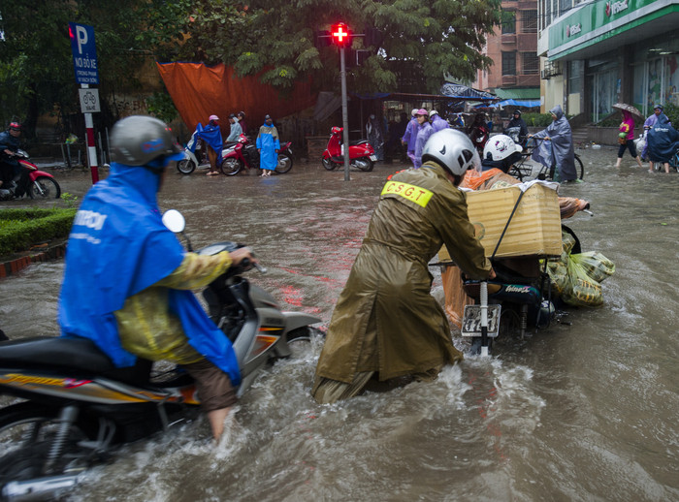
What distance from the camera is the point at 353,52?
14141mm

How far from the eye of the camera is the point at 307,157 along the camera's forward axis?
72.9ft

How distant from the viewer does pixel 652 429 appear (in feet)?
10.2

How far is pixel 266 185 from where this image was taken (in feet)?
48.1

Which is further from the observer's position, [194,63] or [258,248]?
[194,63]

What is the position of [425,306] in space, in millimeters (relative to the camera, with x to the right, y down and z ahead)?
(451, 293, 3221)

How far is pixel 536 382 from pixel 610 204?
278 inches

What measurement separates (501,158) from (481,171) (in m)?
0.41

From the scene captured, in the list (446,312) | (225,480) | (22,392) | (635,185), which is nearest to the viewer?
(22,392)

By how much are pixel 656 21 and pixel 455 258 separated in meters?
20.9

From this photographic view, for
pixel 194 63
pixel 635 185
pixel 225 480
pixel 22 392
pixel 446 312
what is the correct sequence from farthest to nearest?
pixel 194 63
pixel 635 185
pixel 446 312
pixel 225 480
pixel 22 392

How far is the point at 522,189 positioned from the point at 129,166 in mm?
2385

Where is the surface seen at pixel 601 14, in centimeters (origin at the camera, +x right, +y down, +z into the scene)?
(1048, -947, 2448)

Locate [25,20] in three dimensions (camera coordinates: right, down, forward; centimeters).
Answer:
(-648, -475, 1266)

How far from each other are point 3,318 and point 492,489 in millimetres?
4309

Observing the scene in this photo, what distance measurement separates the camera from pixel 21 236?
721 cm

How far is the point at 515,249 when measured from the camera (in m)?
3.82

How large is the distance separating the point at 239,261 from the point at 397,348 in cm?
98

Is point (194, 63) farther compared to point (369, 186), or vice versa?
point (194, 63)

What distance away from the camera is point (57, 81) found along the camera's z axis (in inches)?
832

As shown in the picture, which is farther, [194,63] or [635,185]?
[194,63]

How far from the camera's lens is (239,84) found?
19.8 meters

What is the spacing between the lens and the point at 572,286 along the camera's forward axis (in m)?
4.66
